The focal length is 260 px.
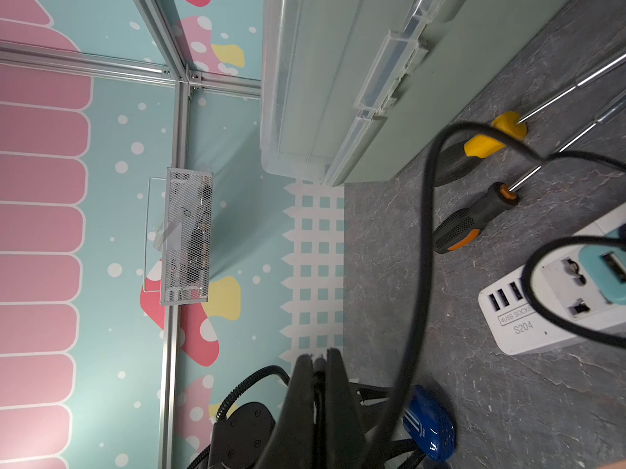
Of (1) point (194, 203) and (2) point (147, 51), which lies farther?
(2) point (147, 51)

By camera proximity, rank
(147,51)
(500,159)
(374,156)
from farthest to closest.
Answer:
(147,51), (374,156), (500,159)

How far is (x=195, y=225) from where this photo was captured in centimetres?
53.7

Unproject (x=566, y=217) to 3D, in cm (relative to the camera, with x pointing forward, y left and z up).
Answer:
(19.0, -18.6, 1.2)

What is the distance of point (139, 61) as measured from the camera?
62.8 centimetres

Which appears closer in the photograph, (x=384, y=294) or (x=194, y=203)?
(x=384, y=294)

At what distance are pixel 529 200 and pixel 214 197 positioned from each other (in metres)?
0.649

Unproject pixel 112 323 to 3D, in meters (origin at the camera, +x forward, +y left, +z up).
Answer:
(0.638, 0.480, -0.197)

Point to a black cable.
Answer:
[426, 227]

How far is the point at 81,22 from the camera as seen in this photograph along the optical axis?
0.523 meters

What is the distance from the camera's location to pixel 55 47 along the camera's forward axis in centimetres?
59.2

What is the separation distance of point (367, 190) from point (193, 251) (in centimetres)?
37.4

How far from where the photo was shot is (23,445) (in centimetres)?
60.3

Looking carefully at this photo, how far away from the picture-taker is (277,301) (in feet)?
2.346

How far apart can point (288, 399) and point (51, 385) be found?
0.847 meters

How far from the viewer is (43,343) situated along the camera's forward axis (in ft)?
2.007

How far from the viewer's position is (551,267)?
0.565ft

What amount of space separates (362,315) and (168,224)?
1.392 feet
